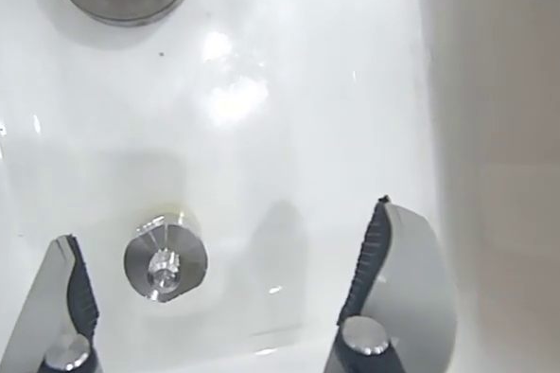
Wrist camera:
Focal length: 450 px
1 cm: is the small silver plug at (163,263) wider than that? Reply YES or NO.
YES.
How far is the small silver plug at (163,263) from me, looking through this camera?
Approximately 13.1 cm.
